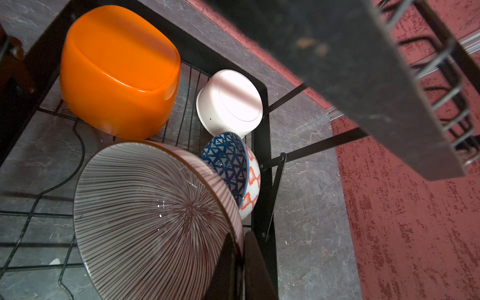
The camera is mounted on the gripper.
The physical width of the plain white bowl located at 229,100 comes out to ten centimetres.
